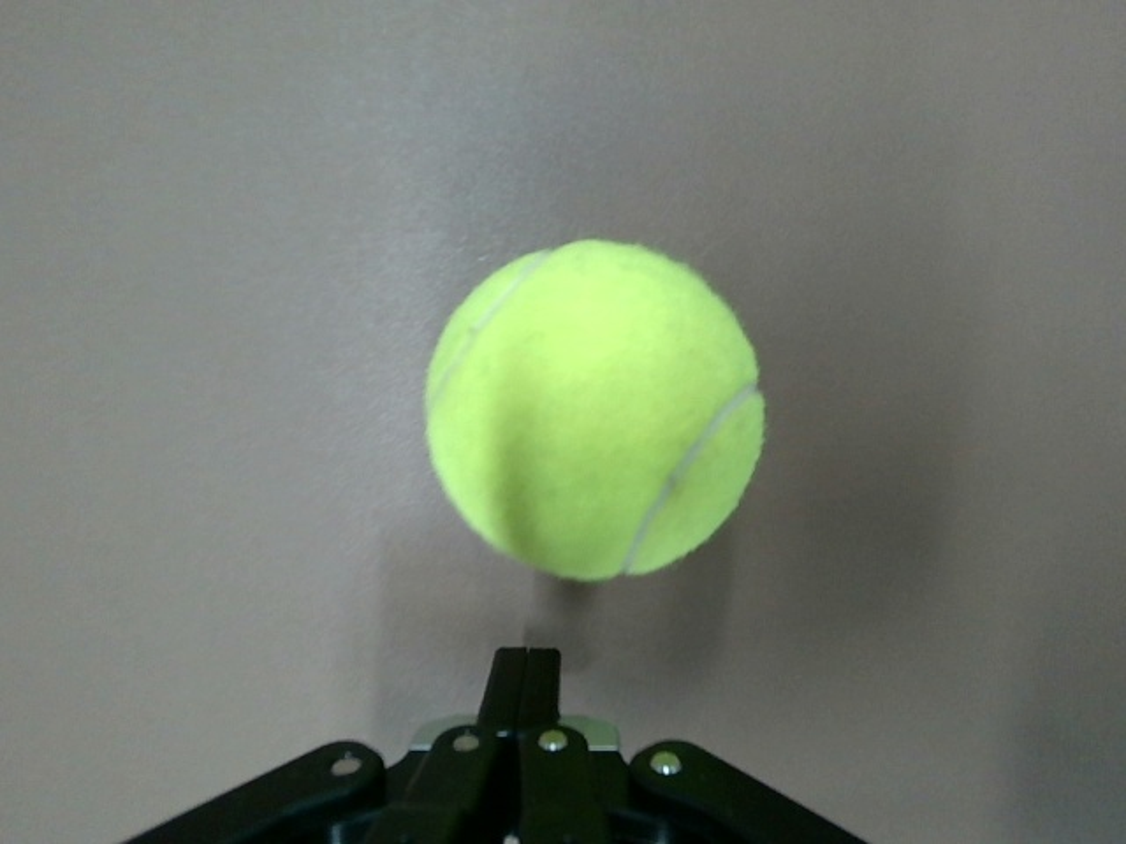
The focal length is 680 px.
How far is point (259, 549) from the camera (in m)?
0.166
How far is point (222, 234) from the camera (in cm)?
15.8
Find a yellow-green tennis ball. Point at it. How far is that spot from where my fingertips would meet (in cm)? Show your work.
Where the fingertips would meet: at (525, 687), depth: about 16.4 cm
Yellow-green tennis ball: at (595, 412), depth: about 11.3 cm
Forward = object depth - fingertip depth = 11.3 - 16.4 = -5.1 cm
Right of the fingertips: about 1.5 cm
Down from the fingertips: about -6.5 cm
Distance = sqrt(forward^2 + right^2 + down^2) = sqrt((-5.1)^2 + 1.5^2 + (-6.5)^2) = 8.4 cm
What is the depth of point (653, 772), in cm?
10.8
